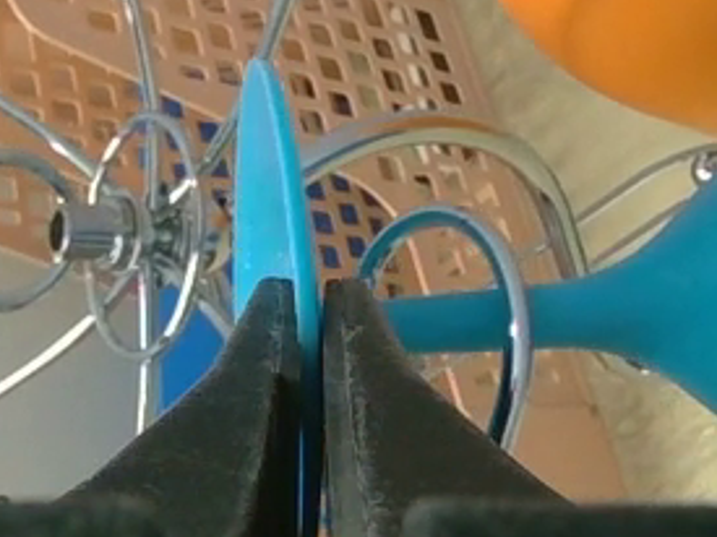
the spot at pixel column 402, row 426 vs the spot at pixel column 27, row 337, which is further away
The spot at pixel column 27, row 337.

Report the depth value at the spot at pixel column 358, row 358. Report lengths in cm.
Around 11.0 centimeters.

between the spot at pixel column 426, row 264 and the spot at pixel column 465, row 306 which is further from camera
The spot at pixel column 426, row 264.

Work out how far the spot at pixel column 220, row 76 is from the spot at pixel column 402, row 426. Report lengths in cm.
Around 43.6 centimeters.

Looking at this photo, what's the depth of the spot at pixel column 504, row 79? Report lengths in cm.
Around 61.0 centimeters.

